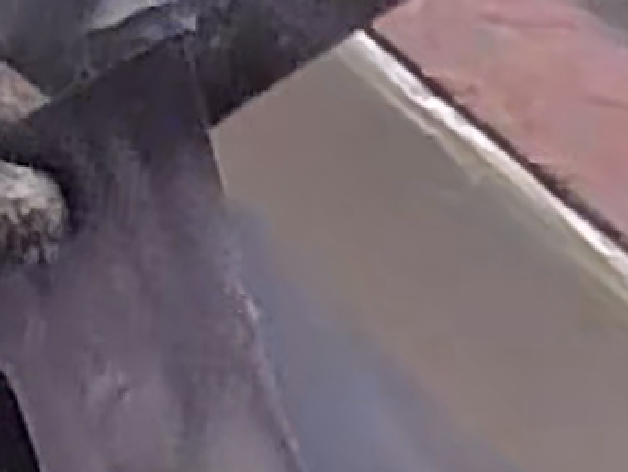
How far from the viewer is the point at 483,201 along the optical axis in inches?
14.82

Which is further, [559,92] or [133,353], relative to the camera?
[559,92]

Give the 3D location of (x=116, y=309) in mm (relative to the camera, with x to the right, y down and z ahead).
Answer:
(-40, 15, 290)

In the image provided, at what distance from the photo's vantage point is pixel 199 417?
0.973 feet

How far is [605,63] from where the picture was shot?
1.269 feet

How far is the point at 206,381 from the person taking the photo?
29.2 centimetres

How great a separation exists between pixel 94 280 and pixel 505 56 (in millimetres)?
153

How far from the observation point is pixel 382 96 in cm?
38.8

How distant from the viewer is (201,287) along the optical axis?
28.1 cm

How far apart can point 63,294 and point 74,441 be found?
0.037 m

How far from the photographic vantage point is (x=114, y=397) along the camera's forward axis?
301 millimetres

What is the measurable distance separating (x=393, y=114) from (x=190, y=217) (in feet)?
0.406

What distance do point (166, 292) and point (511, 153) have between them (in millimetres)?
124

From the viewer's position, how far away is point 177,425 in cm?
29.9

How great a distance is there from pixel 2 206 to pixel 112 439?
0.061m

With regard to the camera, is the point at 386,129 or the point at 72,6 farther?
the point at 386,129

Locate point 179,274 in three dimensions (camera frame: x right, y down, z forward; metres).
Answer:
(-0.027, 0.008, 0.281)

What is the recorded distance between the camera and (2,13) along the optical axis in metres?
0.296

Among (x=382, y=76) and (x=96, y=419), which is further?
(x=382, y=76)

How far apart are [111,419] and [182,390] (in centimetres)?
2.0

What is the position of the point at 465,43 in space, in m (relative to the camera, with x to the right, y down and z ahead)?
(0.042, -0.054, 0.396)
